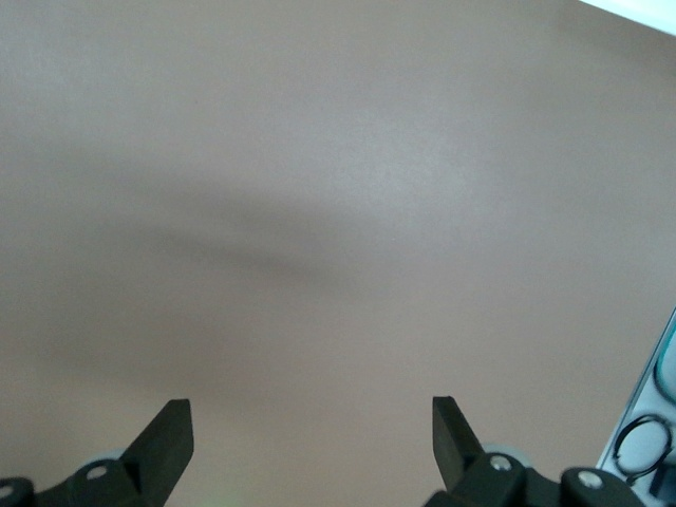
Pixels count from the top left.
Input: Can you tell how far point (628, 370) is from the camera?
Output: ~63.7 centimeters
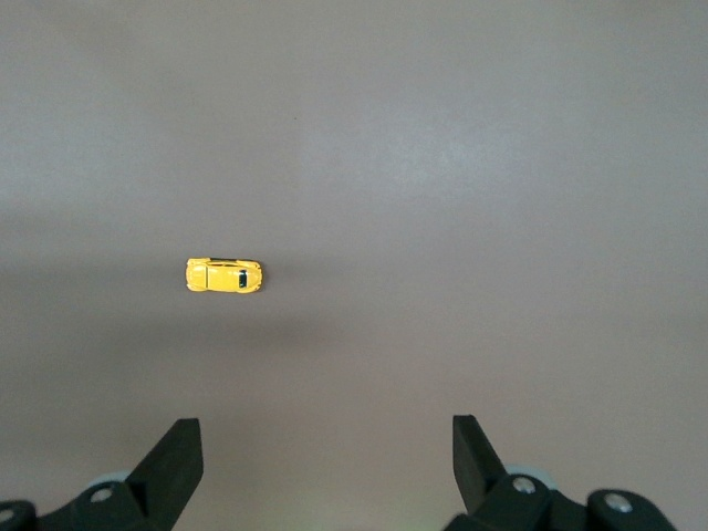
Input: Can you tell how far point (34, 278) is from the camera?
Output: ~61.0 centimeters
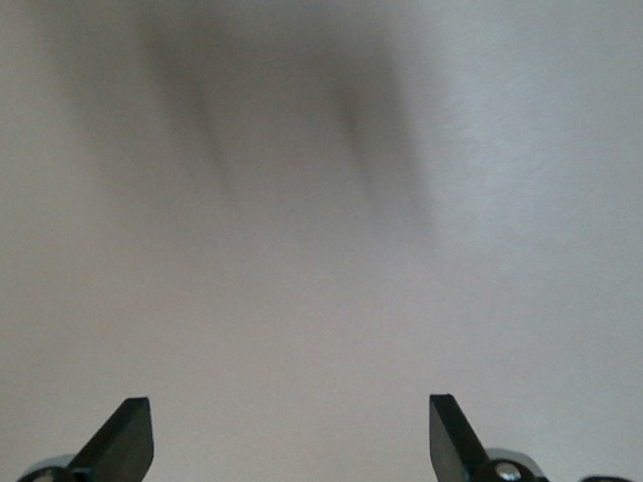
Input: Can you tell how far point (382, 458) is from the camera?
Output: ~39.7 centimeters
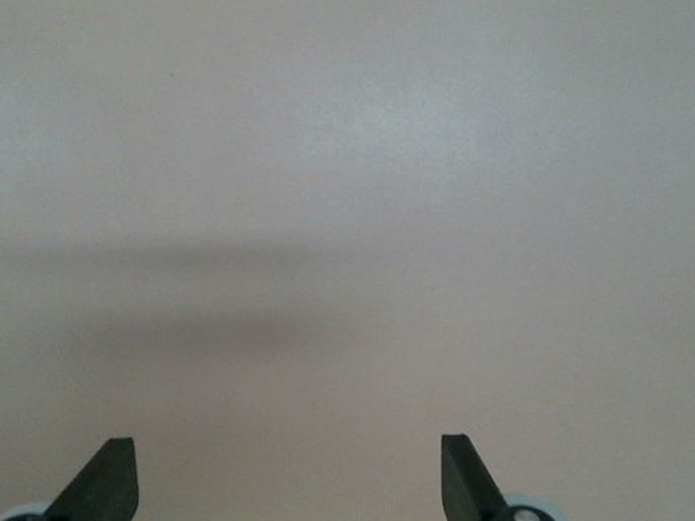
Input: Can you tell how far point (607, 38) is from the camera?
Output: ~56.4 centimeters
